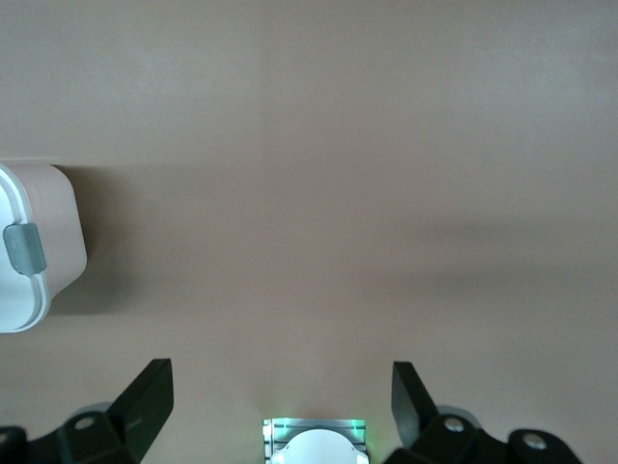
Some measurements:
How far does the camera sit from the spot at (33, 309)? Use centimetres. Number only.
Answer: 49.1
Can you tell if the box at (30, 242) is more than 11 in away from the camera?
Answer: yes
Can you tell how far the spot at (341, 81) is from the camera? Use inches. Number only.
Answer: 21.6
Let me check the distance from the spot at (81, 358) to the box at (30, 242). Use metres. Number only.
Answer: 0.321
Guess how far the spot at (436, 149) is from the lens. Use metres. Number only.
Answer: 0.570
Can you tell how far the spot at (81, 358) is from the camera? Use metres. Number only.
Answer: 0.687
